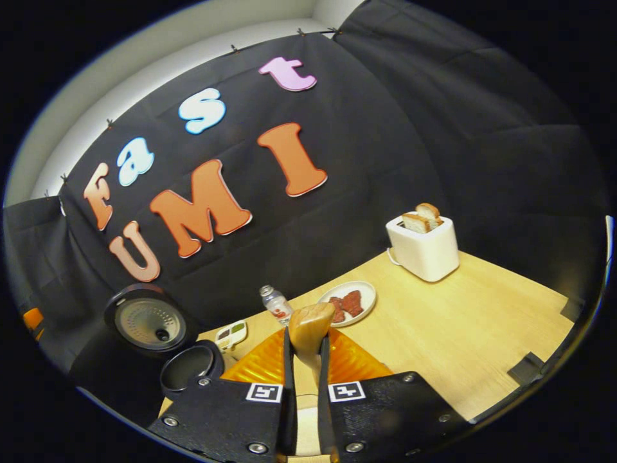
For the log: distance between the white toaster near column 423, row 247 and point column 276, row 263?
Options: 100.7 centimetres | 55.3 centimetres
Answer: 55.3 centimetres
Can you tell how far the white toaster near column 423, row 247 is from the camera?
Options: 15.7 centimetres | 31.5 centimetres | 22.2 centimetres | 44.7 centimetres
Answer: 44.7 centimetres
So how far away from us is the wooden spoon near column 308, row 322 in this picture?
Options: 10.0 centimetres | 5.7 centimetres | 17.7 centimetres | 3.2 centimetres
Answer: 10.0 centimetres
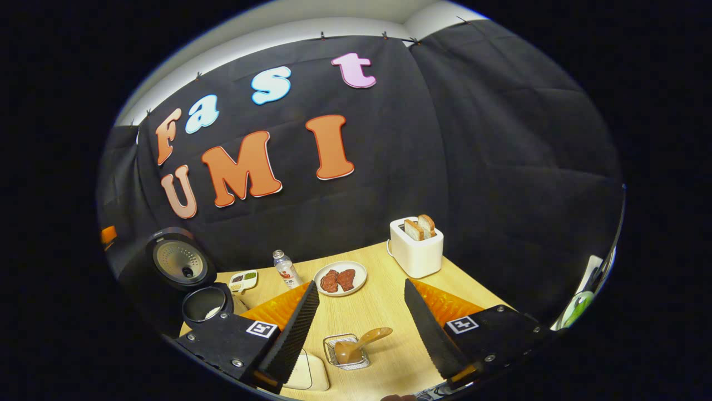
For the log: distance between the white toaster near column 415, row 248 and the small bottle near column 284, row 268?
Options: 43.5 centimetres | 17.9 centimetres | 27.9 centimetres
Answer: 43.5 centimetres
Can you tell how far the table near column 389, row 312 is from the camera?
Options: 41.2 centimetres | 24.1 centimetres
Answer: 41.2 centimetres
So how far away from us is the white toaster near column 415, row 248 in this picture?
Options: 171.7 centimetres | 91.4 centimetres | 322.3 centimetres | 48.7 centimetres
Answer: 48.7 centimetres
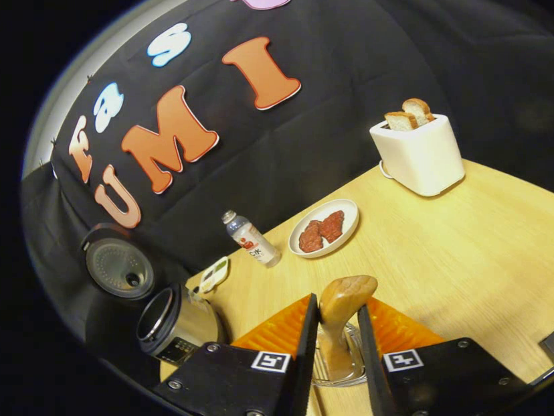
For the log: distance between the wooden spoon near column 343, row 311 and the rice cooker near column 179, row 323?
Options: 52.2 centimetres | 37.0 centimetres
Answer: 37.0 centimetres
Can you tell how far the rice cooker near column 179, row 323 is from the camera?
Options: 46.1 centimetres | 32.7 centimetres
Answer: 32.7 centimetres
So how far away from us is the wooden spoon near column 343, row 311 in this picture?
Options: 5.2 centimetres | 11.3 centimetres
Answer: 11.3 centimetres
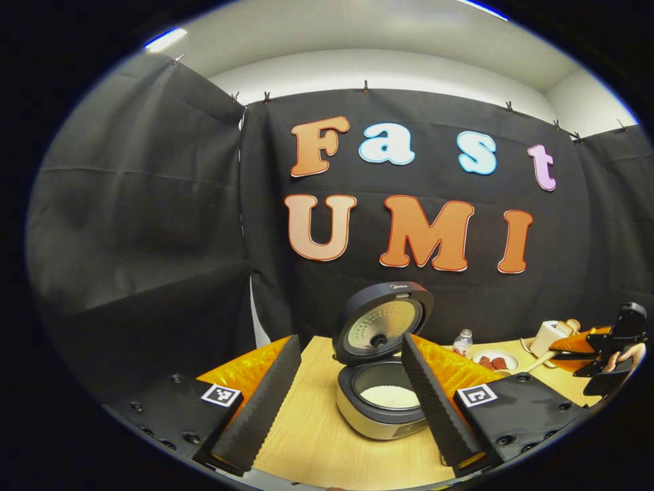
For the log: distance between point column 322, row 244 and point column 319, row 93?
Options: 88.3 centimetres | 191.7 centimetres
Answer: 88.3 centimetres
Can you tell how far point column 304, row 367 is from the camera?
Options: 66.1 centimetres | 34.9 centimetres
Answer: 66.1 centimetres
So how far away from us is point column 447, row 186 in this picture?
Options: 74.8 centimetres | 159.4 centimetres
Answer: 74.8 centimetres
